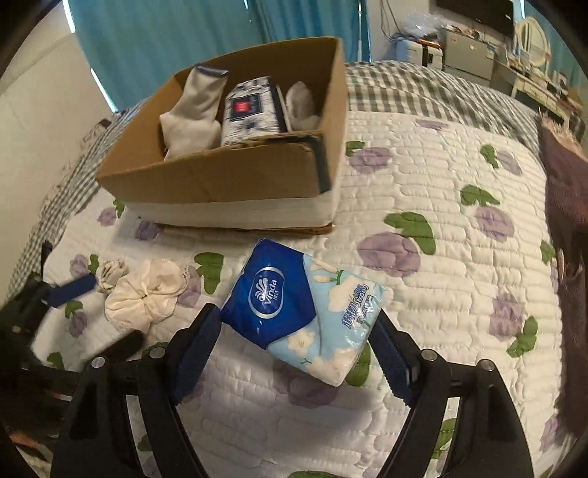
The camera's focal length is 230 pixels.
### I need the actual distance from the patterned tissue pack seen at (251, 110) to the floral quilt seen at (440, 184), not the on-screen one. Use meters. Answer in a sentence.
The vector from the patterned tissue pack seen at (251, 110) to the floral quilt seen at (440, 184) has a length of 0.180 meters.

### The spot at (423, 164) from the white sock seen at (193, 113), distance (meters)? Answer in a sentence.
distance from the spot at (423, 164) to the white sock seen at (193, 113) is roughly 0.248 meters

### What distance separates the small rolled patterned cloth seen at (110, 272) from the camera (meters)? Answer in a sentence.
The small rolled patterned cloth seen at (110, 272) is at a depth of 0.177 meters.

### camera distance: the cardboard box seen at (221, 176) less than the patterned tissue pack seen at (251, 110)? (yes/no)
Yes

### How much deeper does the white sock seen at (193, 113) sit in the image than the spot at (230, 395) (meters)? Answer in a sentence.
Relative to the camera, the white sock seen at (193, 113) is deeper than the spot at (230, 395) by 0.060 meters.

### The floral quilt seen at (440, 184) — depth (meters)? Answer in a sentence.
From the lens, the floral quilt seen at (440, 184) is about 0.177 meters away.

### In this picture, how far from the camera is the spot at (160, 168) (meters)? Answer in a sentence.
The estimated depth of the spot at (160, 168) from the camera is 0.122 meters.

